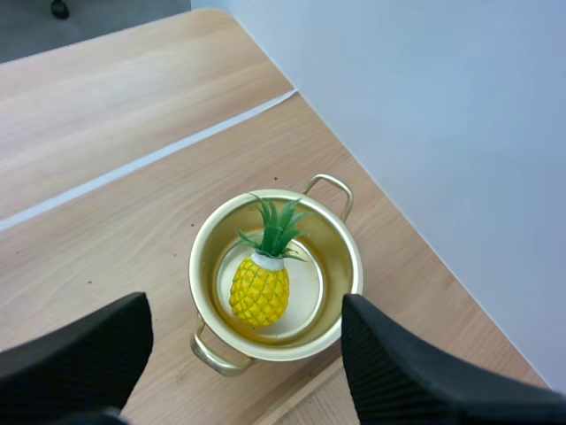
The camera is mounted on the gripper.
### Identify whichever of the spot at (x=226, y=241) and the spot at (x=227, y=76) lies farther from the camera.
For the spot at (x=226, y=241) versus the spot at (x=227, y=76), the deeper object is the spot at (x=227, y=76).

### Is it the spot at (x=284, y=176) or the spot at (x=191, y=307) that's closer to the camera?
Between the spot at (x=284, y=176) and the spot at (x=191, y=307), the one closer to the camera is the spot at (x=191, y=307).

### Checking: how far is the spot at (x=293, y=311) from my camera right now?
The spot at (x=293, y=311) appears at a camera distance of 368 mm.

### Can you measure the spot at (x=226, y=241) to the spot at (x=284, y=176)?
The spot at (x=284, y=176) lies at a distance from the spot at (x=226, y=241) of about 129 mm.

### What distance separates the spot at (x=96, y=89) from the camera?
The camera depth at the spot at (x=96, y=89) is 456 mm.

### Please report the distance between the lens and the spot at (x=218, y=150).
Relative to the camera, the spot at (x=218, y=150) sits at a depth of 450 mm.

